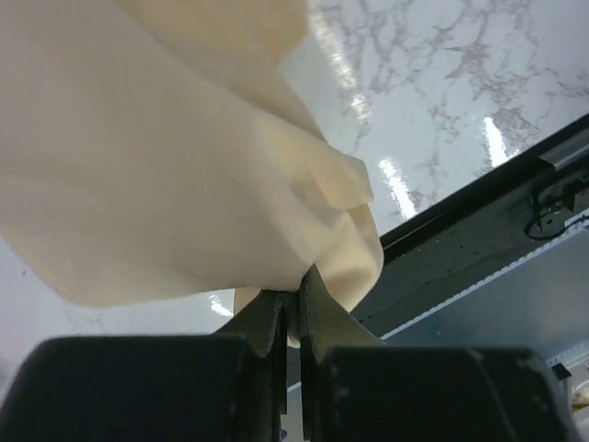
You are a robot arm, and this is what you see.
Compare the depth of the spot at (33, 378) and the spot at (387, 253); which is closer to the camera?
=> The spot at (33, 378).
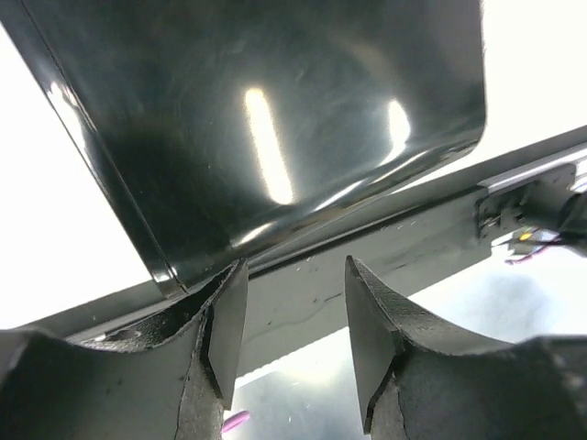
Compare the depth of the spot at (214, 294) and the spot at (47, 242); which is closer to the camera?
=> The spot at (214, 294).
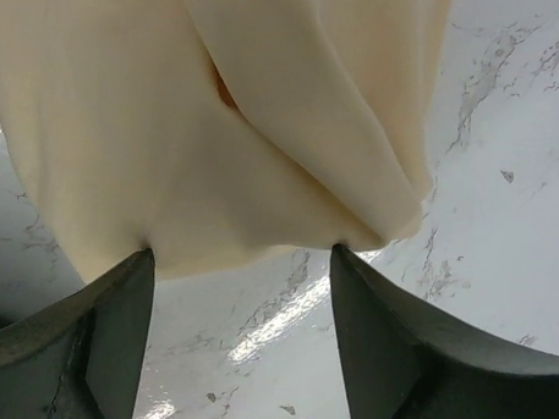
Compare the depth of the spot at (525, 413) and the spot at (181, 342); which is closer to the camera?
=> The spot at (525, 413).
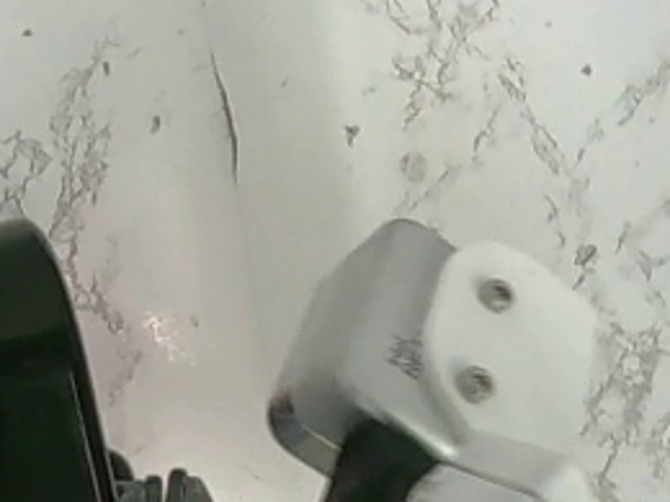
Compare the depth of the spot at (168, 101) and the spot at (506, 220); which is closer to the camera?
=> The spot at (168, 101).
